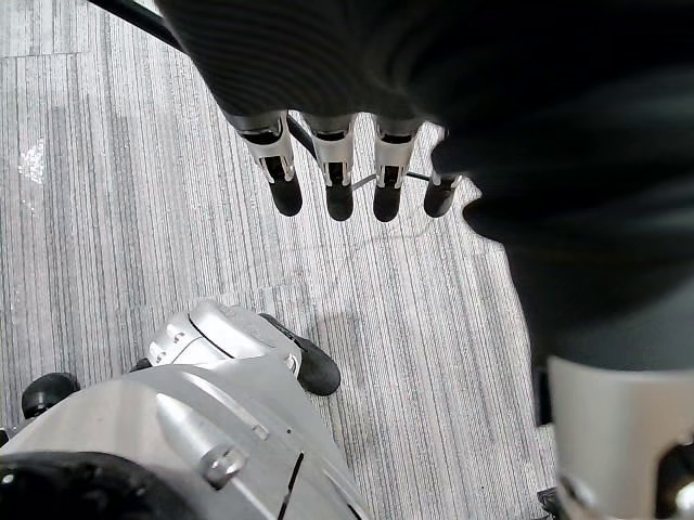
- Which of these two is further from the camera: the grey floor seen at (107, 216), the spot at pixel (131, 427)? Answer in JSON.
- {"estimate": "grey floor seen at (107, 216)"}
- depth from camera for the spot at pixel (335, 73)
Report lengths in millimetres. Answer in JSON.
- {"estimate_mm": 67}
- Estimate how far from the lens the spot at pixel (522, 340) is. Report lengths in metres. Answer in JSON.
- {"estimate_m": 0.616}
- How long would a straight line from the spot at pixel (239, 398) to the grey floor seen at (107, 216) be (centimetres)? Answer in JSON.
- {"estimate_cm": 52.1}
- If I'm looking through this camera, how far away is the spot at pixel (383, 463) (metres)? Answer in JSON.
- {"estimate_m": 0.541}
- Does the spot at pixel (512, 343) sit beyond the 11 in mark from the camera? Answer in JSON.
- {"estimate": true}
